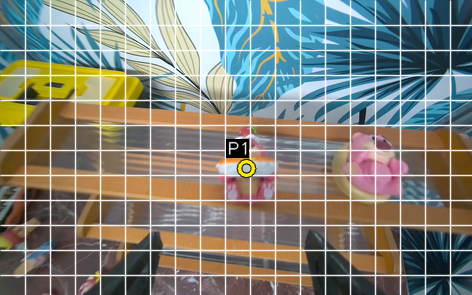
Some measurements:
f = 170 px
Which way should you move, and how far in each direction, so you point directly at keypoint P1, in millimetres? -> Right: 11 millimeters, up: 13 millimeters
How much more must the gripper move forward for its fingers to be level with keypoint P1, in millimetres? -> ~48 millimeters
